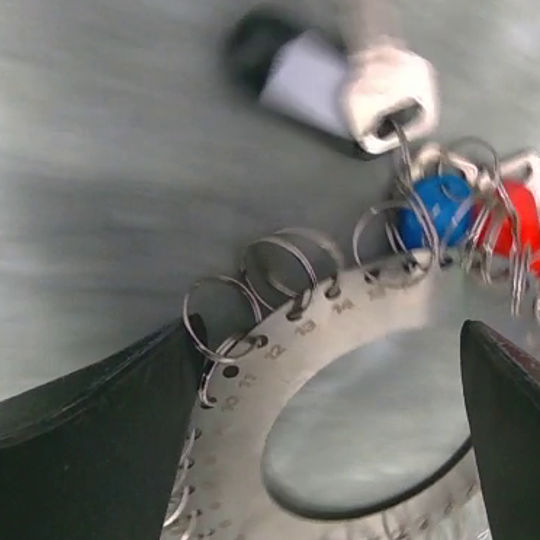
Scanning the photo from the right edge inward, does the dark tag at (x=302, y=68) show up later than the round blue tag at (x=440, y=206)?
yes
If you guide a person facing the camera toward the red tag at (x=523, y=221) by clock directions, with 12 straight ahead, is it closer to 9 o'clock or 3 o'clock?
9 o'clock
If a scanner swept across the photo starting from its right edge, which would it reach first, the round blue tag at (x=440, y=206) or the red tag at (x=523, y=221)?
the red tag
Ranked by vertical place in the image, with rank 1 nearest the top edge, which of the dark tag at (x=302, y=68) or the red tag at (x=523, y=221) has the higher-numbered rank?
the red tag
